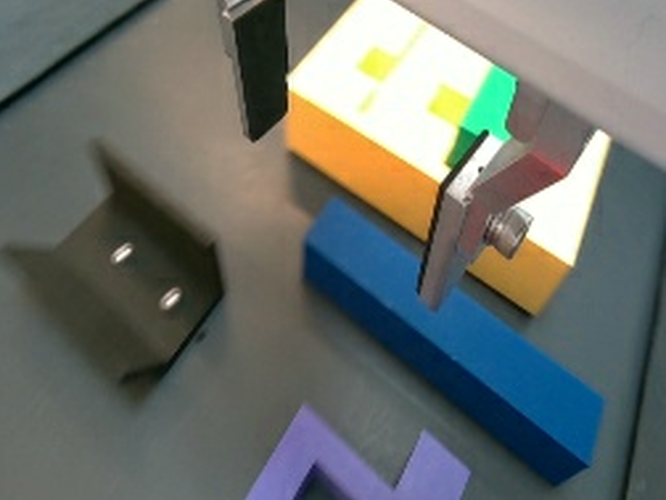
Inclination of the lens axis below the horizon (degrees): 52 degrees
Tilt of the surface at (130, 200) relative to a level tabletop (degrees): 86 degrees
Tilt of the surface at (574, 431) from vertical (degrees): 90 degrees
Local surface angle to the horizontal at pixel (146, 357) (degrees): 51 degrees
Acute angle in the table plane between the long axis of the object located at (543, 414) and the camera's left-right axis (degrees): 34 degrees
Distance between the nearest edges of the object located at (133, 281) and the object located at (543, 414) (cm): 5.8 centimeters
